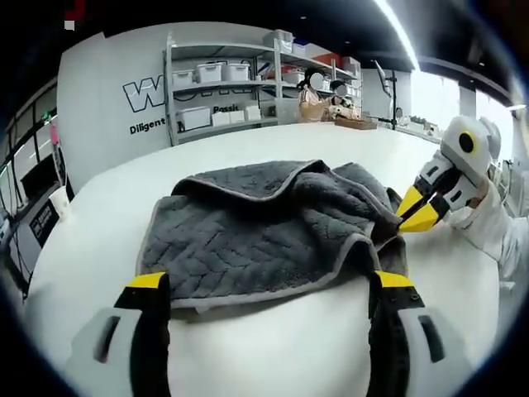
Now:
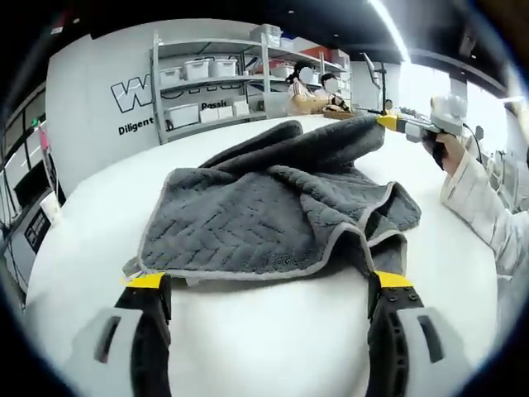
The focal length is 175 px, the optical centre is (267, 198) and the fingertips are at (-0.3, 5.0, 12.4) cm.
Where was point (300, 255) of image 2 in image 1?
[310, 268]
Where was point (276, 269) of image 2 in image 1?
[289, 285]
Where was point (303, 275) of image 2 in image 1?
[316, 288]
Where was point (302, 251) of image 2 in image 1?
[311, 264]
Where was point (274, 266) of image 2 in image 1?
[286, 282]
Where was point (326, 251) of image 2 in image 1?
[338, 263]
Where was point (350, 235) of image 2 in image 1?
[362, 245]
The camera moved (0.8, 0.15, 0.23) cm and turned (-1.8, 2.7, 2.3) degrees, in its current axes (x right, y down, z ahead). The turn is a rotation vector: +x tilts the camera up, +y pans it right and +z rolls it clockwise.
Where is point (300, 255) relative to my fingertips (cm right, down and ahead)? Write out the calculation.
Same point in image 1: (310, 268)
Lens distortion: small
Without the rotation = (310, 268) rotated by (1.8, -2.7, -2.3) degrees = (303, 259)
Disparity in y = 259 - 255 = 4 px, too small to triangulate
Depth ≈ 15.0 cm
Right of the camera ≈ 2.9 cm
Down from the camera ≈ 5.1 cm
Offset = (right, down, depth) - fingertips = (2.9, 5.1, 15.0) - (-0.3, 5.0, 12.4) = (3.2, 0.1, 2.6) cm
Between the fingers? no
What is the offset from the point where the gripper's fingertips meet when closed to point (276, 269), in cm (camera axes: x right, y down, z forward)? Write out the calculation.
Same point in image 1: (289, 285)
Lens distortion: small
Without the rotation = (289, 285) rotated by (1.8, -2.7, -2.3) degrees = (284, 277)
Disparity in x = 284 - 276 = 8 px, too small to triangulate
Depth ≈ 14.1 cm
Right of the camera ≈ 0.7 cm
Down from the camera ≈ 6.0 cm
Offset = (right, down, depth) - fingertips = (0.7, 6.0, 14.1) - (-0.3, 5.0, 12.4) = (1.0, 1.0, 1.7) cm
Between the fingers? no
